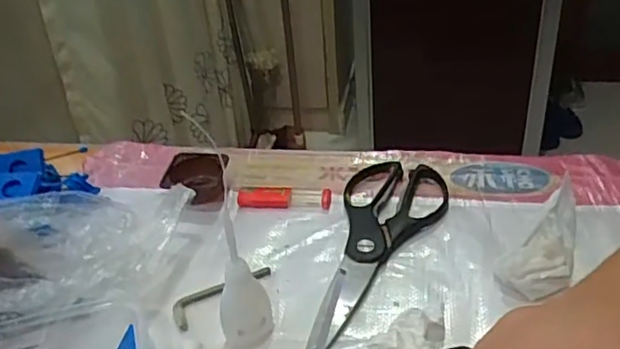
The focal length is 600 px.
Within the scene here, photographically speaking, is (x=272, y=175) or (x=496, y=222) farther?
(x=272, y=175)

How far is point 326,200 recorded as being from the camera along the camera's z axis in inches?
20.58

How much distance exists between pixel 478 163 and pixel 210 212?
25.6 centimetres

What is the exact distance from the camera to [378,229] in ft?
1.58

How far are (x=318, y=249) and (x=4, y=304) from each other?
22.5 cm

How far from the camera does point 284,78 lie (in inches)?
80.85

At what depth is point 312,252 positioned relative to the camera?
0.47 metres

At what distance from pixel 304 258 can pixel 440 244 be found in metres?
0.11

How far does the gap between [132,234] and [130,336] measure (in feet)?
0.27

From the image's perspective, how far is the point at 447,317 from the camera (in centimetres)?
41.9

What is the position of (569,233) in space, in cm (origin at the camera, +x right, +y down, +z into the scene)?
(19.9, 4.6, 46.0)

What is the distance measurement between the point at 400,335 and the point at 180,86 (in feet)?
3.84

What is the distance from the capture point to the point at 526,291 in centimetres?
41.7

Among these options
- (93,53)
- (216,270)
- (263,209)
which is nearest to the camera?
(216,270)

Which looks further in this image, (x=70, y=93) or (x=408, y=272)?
(x=70, y=93)

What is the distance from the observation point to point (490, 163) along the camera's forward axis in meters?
0.57

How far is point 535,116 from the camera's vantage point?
218.9cm

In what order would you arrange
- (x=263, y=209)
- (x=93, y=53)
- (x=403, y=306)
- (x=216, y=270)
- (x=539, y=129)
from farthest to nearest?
(x=539, y=129) > (x=93, y=53) > (x=263, y=209) > (x=216, y=270) > (x=403, y=306)

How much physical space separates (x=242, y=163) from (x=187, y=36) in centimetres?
96.5

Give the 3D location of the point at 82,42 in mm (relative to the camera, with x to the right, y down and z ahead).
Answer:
(-394, -229, 1040)

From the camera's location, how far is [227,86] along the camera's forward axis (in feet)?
5.65

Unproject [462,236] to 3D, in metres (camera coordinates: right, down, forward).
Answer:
(0.122, 0.050, 0.481)

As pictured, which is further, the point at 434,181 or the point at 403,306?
the point at 434,181
